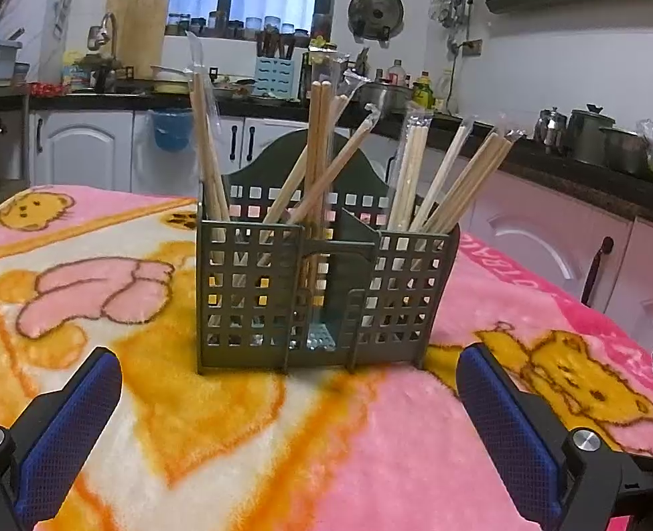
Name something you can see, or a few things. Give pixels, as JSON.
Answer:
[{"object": "dark green lattice utensil caddy", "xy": [324, 285]}]

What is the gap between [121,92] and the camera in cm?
153.0

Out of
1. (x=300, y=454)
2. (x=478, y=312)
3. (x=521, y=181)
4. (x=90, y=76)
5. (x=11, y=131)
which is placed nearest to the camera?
(x=300, y=454)

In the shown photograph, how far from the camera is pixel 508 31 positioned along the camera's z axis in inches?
53.58

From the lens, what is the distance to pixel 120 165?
1.339 meters

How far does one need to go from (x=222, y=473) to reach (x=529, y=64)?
160.6 cm

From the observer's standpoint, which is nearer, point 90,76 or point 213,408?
point 213,408

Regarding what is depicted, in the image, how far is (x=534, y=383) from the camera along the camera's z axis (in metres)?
0.302

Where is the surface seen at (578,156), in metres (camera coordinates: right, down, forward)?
(0.697, -0.281, 0.949)

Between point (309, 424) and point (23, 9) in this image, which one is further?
point (23, 9)

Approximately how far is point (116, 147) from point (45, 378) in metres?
1.333

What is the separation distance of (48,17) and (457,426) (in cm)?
202.1

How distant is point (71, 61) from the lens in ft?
4.906

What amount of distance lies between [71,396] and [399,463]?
0.613 feet

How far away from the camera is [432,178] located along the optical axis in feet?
3.267

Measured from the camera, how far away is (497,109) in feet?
4.844

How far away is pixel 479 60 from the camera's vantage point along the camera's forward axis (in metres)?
1.569

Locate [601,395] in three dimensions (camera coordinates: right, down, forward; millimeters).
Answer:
(241, 114, 289)
